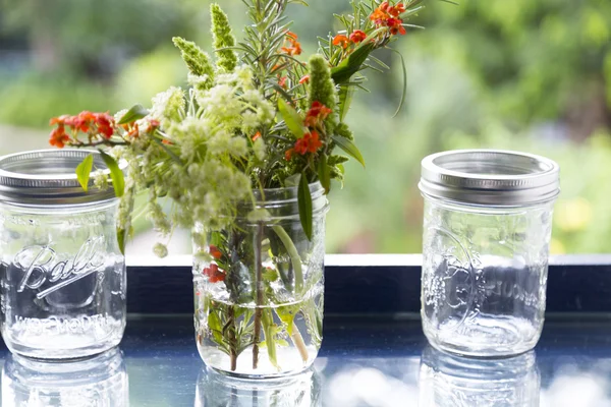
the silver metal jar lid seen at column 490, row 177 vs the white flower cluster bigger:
the white flower cluster
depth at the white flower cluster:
753 millimeters
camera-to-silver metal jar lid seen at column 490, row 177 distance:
838 millimeters
